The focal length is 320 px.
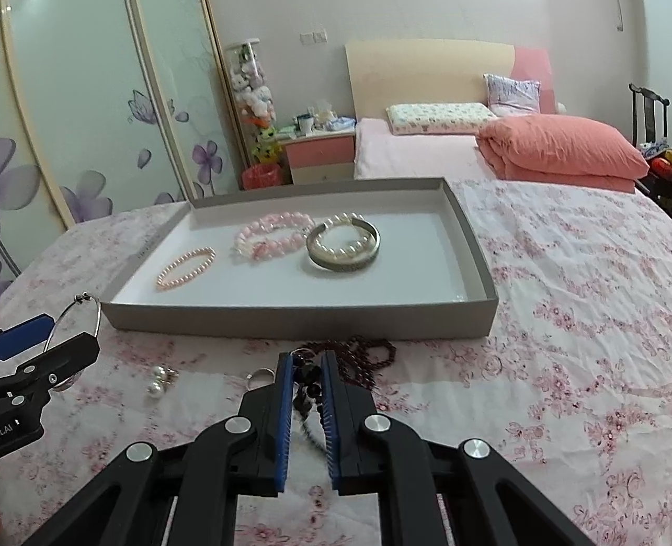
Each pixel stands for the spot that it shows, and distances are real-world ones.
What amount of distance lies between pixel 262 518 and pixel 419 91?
2.248 meters

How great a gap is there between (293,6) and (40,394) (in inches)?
94.12

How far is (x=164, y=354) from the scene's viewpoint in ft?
0.733

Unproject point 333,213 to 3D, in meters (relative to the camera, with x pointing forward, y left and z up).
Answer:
(0.360, 0.002, 0.067)

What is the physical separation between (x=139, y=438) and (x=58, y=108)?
48.66 inches

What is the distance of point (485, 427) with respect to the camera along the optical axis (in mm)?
151

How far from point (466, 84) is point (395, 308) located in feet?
7.204

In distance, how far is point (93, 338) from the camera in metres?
0.137

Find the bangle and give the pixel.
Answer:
(99, 318)

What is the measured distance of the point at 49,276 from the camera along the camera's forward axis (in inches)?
14.64

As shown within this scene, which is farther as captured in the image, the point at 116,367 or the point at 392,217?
the point at 392,217

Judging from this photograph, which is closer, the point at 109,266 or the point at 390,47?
the point at 109,266

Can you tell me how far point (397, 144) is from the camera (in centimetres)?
153.1

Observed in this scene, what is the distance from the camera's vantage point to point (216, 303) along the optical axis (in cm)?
26.5

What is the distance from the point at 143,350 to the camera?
229 mm

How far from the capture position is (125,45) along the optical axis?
3.202 feet

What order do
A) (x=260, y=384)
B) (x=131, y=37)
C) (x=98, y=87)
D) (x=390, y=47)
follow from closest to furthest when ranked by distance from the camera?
1. (x=260, y=384)
2. (x=98, y=87)
3. (x=131, y=37)
4. (x=390, y=47)

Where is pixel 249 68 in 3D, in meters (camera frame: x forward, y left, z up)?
(1.734, 0.526, 1.330)
